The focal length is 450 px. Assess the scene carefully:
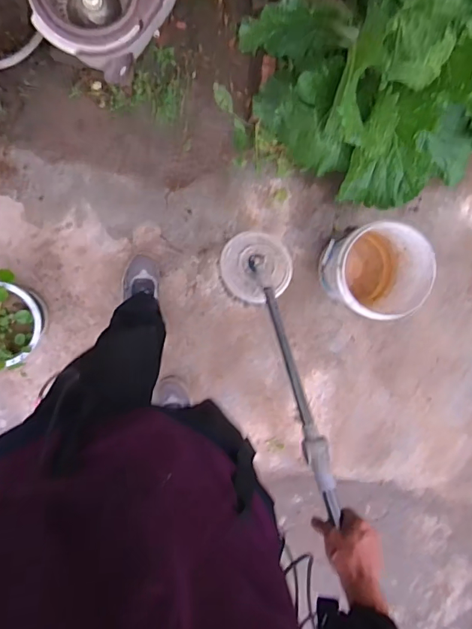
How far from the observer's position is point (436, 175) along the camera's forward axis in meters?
1.334

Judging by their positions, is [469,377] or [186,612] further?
[469,377]

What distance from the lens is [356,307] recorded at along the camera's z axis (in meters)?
1.196

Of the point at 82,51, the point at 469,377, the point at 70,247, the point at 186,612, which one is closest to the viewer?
the point at 186,612

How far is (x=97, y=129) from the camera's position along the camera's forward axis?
1.312 m

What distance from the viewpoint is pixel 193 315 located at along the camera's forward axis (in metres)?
1.377

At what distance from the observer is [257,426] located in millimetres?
1460

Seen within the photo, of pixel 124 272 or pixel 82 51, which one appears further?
pixel 124 272

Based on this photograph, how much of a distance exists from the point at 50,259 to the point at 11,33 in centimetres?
61.7

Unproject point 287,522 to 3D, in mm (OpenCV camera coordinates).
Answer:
(176, 714, 1542)

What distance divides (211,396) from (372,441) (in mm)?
570

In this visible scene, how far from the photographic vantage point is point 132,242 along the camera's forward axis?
134.5 cm

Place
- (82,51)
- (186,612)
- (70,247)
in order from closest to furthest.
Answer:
(186,612)
(82,51)
(70,247)

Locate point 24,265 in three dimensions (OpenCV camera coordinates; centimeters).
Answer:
(-61.5, -14.2, 130.3)

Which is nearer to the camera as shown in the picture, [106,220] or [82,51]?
[82,51]

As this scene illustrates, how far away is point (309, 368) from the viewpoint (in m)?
1.444

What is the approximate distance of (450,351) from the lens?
57.89 inches

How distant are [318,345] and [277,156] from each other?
1.968ft

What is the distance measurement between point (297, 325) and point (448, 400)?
554 millimetres

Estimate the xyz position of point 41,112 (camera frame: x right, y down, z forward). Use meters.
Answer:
(-0.554, -0.576, 1.278)

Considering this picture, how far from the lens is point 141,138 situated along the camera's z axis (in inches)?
52.19

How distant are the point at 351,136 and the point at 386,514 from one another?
1239 millimetres

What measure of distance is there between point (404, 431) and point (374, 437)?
10.0cm
